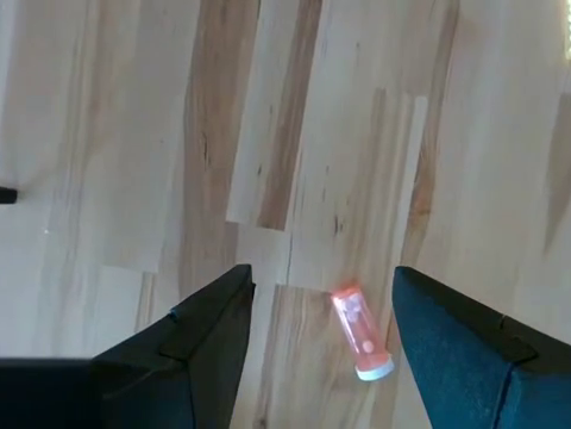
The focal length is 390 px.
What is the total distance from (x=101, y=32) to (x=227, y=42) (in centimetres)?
9.3

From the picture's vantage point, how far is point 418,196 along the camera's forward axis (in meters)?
0.28

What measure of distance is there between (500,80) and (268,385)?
0.28 metres

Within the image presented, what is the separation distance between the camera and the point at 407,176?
0.924 ft

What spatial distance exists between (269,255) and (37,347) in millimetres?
192

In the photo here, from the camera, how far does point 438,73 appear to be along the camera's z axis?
0.911 feet

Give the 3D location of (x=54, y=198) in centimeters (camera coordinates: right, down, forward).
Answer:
(-17.4, -1.2, 29.2)

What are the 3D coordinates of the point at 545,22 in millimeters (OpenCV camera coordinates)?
(188, -139, 273)

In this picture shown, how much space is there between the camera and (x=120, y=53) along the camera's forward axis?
28.6 cm

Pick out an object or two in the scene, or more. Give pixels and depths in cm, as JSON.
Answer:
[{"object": "red bottle", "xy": [359, 335], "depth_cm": 28.5}]

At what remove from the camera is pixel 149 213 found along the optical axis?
0.29 meters

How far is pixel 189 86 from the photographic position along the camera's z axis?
28.5cm

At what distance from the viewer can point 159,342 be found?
0.207 ft

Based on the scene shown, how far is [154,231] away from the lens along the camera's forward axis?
0.952ft

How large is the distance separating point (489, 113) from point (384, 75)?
0.08 m
